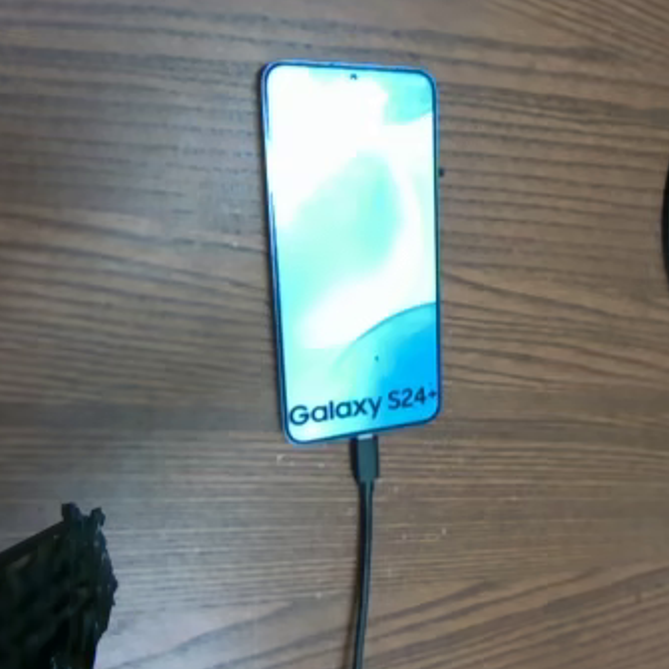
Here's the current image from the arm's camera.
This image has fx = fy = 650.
Could you estimate how far the phone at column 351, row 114 is from the fingertips of the gripper?
Answer:
210 millimetres
